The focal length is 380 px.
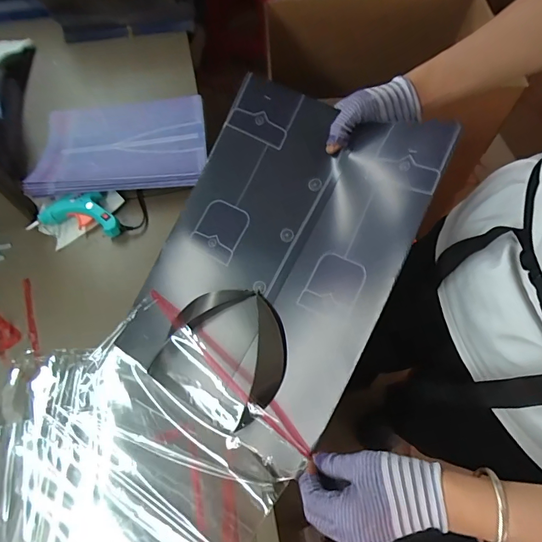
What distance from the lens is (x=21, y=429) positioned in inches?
19.15

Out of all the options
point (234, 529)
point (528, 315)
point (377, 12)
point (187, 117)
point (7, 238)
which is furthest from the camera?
point (377, 12)

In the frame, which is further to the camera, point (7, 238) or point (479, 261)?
point (7, 238)

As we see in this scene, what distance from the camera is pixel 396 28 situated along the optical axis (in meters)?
1.204

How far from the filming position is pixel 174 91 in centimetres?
107.7

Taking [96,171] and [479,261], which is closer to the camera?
[479,261]

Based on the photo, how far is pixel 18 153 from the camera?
70.6 cm

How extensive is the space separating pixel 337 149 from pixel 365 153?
1.36 inches

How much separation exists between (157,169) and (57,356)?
12.76 inches

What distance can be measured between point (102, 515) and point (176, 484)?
88mm

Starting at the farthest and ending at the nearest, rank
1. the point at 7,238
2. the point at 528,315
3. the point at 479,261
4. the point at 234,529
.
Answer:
the point at 7,238, the point at 234,529, the point at 479,261, the point at 528,315

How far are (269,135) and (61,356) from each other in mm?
409

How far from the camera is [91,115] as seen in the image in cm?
74.3

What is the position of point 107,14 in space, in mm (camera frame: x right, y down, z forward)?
(-395, -619, 913)

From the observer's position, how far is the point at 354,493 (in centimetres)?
32.7

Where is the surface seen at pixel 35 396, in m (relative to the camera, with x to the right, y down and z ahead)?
(-0.309, 0.166, 0.498)

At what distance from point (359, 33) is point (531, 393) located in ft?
4.080

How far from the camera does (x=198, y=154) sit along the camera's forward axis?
26.02 inches

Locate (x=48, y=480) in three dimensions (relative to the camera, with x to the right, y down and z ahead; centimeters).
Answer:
(-26.9, 25.2, 45.6)

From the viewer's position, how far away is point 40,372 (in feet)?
1.669

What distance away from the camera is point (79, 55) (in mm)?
914

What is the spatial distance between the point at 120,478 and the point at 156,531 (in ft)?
0.237

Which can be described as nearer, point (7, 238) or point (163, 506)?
point (163, 506)
